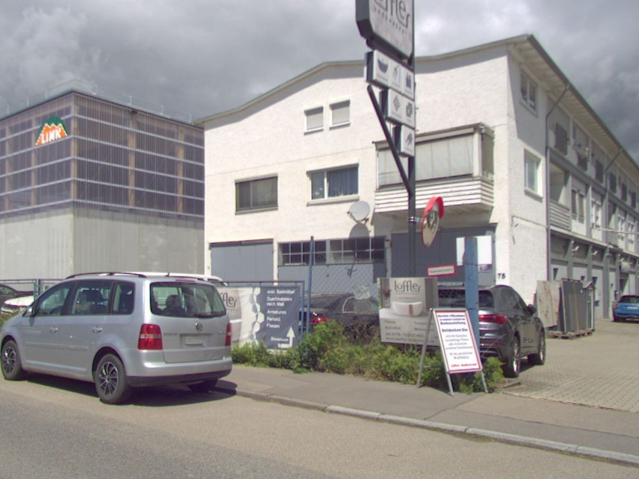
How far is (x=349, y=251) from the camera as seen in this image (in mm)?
25340

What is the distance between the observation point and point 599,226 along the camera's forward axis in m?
35.2

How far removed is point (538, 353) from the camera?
11.9 m

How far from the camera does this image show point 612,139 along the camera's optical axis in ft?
112

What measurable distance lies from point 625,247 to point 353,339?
38.5 metres

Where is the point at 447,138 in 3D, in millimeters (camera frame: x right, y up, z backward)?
(4152, 3215, -20066)

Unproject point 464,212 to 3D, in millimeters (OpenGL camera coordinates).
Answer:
(4923, 898, -21016)

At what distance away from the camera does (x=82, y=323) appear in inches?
288

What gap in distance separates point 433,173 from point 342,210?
4.63 metres

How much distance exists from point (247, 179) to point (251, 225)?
2065 millimetres

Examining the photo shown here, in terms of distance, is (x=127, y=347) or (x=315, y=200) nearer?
(x=127, y=347)

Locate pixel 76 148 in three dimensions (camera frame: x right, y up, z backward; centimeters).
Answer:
(-1406, 513, -3269)

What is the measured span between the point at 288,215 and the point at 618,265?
81.4 feet

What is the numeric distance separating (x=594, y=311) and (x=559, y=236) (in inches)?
151

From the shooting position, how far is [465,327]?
8372mm

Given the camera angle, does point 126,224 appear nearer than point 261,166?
No

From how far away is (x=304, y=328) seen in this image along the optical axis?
10.2m

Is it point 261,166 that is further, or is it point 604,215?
point 604,215

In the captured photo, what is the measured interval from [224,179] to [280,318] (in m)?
17.7

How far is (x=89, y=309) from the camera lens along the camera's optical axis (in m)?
7.89

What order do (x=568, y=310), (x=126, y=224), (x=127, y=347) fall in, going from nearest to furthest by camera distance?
(x=127, y=347)
(x=568, y=310)
(x=126, y=224)

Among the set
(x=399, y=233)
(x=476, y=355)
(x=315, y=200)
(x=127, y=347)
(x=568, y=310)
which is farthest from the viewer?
(x=315, y=200)

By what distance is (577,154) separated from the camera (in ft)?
97.4
